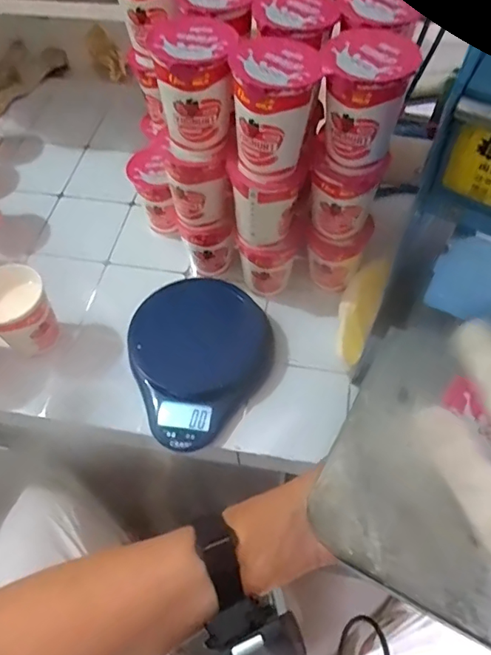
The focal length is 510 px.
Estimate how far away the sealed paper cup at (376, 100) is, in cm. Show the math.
Endpoints: (367, 28), (367, 169)
Physical span: about 11.1 cm
Apparent span = 169 - 28 = 141 px
Distance = focal length * physical span / apparent span = 510 * 11.1 / 141 = 40.1 cm
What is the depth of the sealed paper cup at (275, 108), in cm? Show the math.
Endpoints: (271, 37), (283, 177)
Physical span: about 11.1 cm
Apparent span = sqrt((283 - 271)^2 + (177 - 37)^2) = 141 px
Distance = focal length * physical span / apparent span = 510 * 11.1 / 141 = 40.1 cm
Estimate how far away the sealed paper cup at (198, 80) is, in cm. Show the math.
Endpoints: (194, 16), (183, 160)
Physical span: about 12.0 cm
Apparent span = sqrt((194 - 183)^2 + (160 - 16)^2) = 144 px
Distance = focal length * physical span / apparent span = 510 * 12.0 / 144 = 42.5 cm
